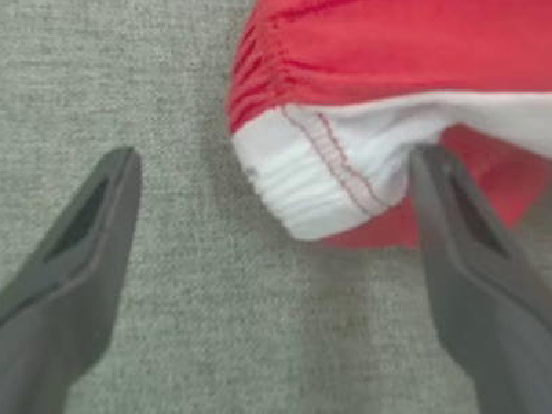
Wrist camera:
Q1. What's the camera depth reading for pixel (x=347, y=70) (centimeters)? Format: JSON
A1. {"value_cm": 10.2}

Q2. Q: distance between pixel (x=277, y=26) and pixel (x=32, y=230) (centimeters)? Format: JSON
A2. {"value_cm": 5.4}

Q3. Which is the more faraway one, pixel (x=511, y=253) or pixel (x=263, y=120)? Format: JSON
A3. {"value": "pixel (x=263, y=120)"}

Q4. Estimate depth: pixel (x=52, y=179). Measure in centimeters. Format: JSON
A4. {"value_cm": 11.9}

